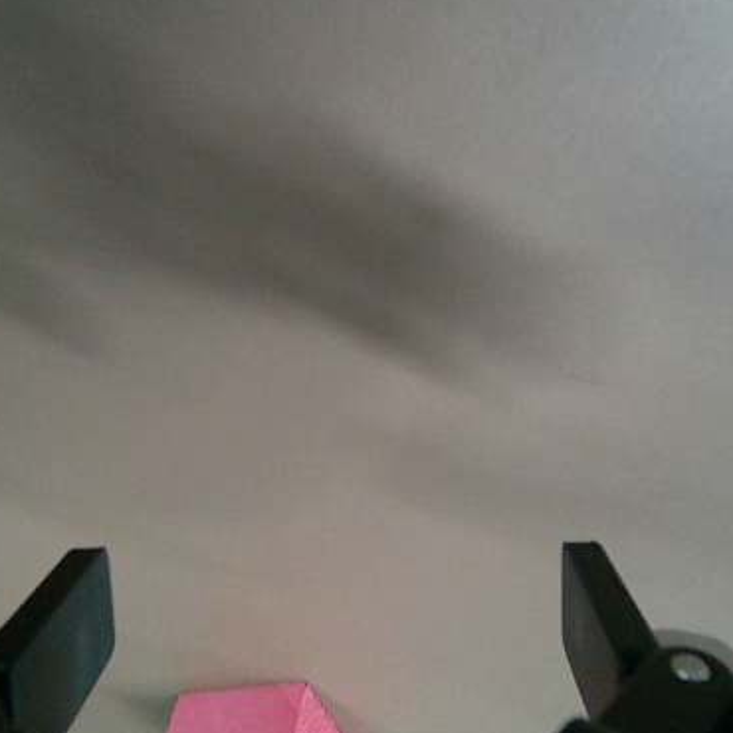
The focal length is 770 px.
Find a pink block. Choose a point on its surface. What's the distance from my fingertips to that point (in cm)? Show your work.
Where the fingertips would meet: at (338, 553), depth: about 16.4 cm
Pink block: at (272, 716), depth: about 29.1 cm
Ahead = object depth - fingertip depth = 29.1 - 16.4 = 12.7 cm
Right of the fingertips: about -3.4 cm
Down from the fingertips: about 10.9 cm
Total distance = sqrt(ahead^2 + right^2 + down^2) = sqrt(12.7^2 + (-3.4)^2 + 10.9^2) = 17.1 cm
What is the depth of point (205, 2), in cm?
16.8
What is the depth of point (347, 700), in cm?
30.1
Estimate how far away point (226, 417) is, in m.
0.230
